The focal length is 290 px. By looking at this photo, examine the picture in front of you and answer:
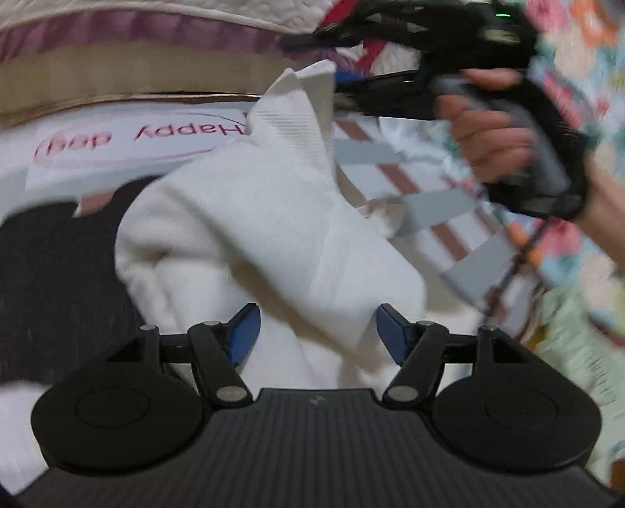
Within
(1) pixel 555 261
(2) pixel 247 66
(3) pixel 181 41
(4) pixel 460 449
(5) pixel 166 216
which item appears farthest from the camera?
(1) pixel 555 261

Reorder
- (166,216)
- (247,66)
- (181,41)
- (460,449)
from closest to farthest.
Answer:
(460,449), (166,216), (181,41), (247,66)

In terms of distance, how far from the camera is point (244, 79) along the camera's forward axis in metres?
0.409

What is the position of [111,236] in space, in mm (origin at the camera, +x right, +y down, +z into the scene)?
(-168, -7, 199)

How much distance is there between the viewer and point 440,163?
615 mm

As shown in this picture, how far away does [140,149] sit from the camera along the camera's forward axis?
269 mm

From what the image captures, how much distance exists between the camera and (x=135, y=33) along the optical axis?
0.795 ft

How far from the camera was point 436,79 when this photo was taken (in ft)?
0.598

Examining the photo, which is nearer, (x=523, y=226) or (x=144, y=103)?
(x=144, y=103)

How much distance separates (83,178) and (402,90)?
30.7 centimetres

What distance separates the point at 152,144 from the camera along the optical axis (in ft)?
0.921

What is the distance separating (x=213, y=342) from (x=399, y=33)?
8.13 inches

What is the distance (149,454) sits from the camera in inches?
1.53

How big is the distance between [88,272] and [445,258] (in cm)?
42.2

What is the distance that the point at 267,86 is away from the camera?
0.443m

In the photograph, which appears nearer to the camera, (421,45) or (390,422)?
(390,422)

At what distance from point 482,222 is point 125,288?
0.625 meters

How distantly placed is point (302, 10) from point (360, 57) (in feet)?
0.431

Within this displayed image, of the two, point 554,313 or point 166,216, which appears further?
point 554,313

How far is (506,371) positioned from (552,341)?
1.630ft

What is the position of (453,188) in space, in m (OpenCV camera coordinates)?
(0.300, -0.123, 0.580)

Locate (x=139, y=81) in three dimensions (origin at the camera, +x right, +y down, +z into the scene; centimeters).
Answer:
(-24.7, -22.9, 30.8)

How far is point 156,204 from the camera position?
0.484ft
